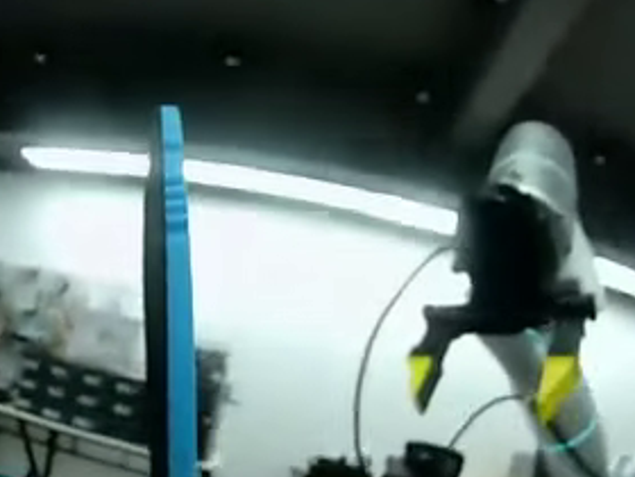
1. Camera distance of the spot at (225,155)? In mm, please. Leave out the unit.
3025
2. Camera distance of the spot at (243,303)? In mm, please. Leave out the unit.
3161
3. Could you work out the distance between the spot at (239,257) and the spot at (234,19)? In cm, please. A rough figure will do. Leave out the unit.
160
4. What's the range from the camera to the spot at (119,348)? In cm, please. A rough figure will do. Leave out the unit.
264
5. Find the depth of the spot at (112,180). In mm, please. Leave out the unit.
3451
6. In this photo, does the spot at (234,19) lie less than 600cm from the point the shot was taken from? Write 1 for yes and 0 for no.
1
